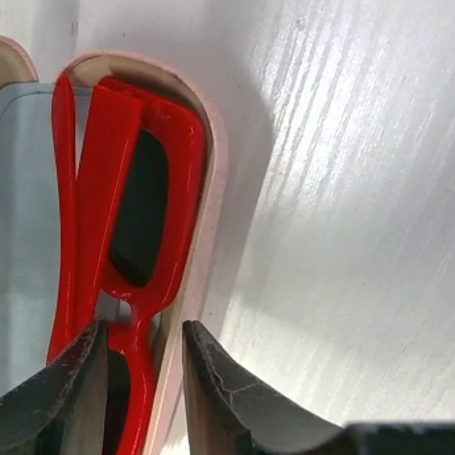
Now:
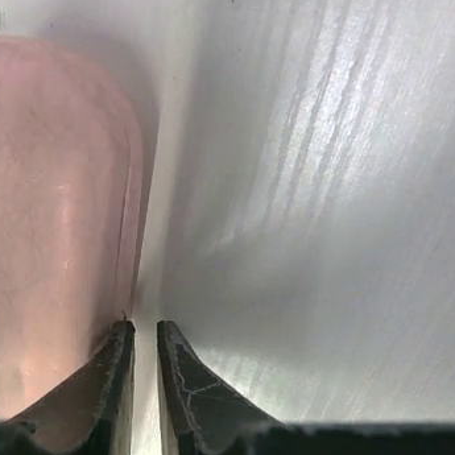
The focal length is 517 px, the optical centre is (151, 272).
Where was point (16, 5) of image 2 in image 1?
[90, 16]
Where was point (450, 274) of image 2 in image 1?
out of view
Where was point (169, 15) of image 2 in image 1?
[237, 31]
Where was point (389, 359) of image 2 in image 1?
[419, 335]
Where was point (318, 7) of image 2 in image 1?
[373, 30]
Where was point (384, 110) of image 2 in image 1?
[426, 118]
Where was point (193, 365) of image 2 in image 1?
on the gripper
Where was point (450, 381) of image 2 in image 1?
out of view
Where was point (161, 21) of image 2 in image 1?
[229, 36]
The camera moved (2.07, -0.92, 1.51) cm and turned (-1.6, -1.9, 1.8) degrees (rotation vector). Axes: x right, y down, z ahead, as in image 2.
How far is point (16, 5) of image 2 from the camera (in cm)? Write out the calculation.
Same point in image 1: (90, 16)
Lens distortion: small
With the camera's turn undone = (90, 16) rotated by (1.6, 1.9, -1.8) degrees = (98, 1)
Shift in x = 98 - 16 = 82 px
Pixels from centre = 98 - 151 = -53 px
Depth = (focal length * move right - pixels from centre * move ahead) / shift = (517 * 2.07 - (-53) * 1.51) / 82 = (1070.19 - (-80.03)) / 82 = 1150.22 / 82 = 14.0 cm
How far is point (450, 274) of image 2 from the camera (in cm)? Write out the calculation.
Same point in image 1: out of view, so can't triangulate
Estimated depth ≈ 10.2 cm
